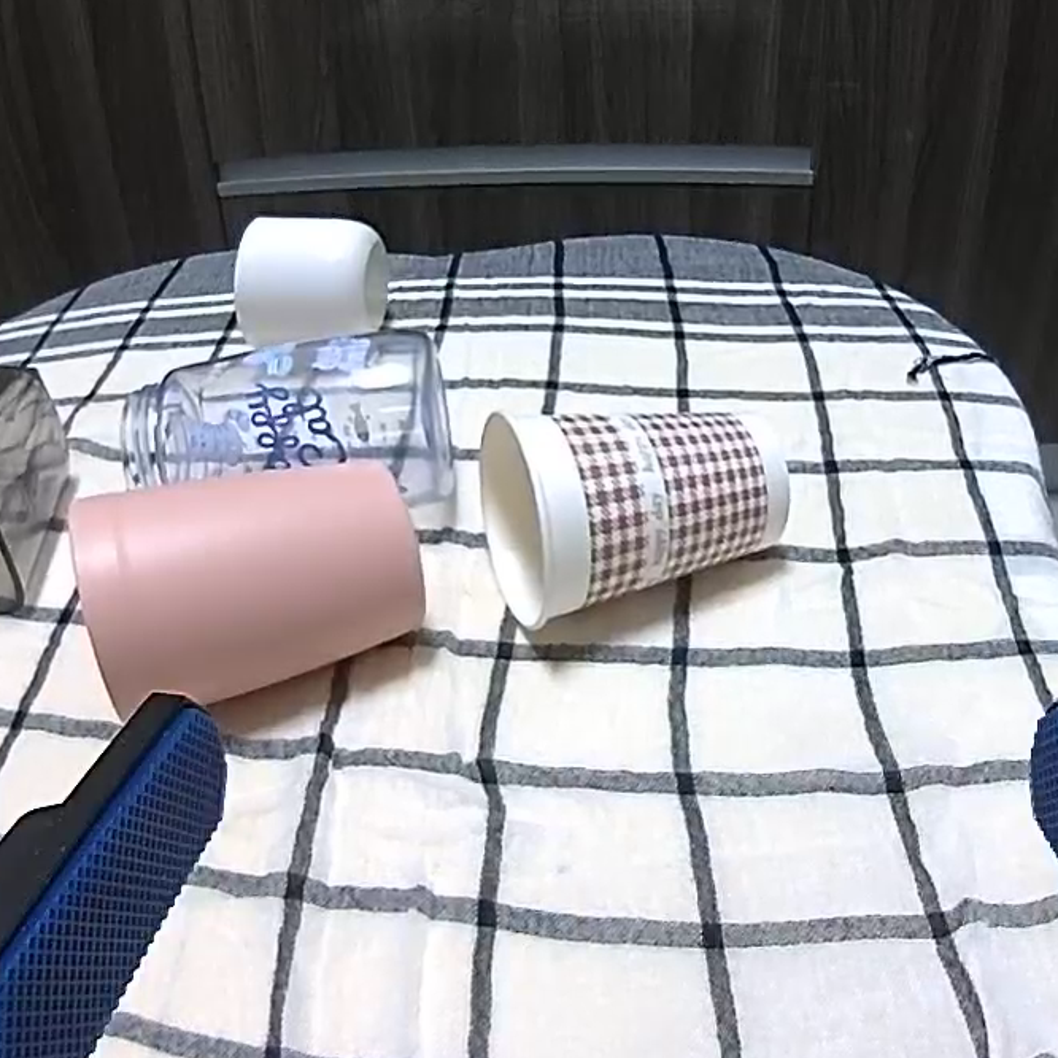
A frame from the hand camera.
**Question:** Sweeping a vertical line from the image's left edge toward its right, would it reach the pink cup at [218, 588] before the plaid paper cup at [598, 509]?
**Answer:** yes

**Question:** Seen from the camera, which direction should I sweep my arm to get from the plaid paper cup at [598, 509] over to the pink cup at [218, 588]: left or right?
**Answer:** left

